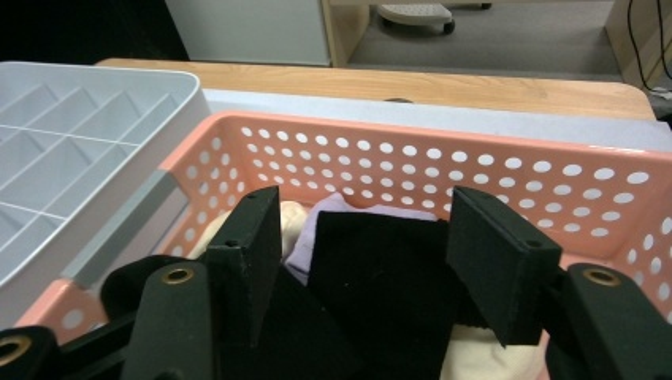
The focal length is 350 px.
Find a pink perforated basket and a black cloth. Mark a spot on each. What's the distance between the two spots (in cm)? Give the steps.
Pink perforated basket: pixel (591, 192), depth ~ 19.3 cm
Black cloth: pixel (384, 282), depth ~ 17.4 cm
Offset across the image ~ 12.9 cm
Depth offset = 19.3 - 17.4 = 1.9 cm
Straight-line distance = sqrt(offset across the image**2 + depth offset**2) = sqrt(12.9**2 + 1.9**2) = 13.0 cm
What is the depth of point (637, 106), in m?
0.34
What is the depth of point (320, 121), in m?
0.23
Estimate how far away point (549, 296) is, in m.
0.07
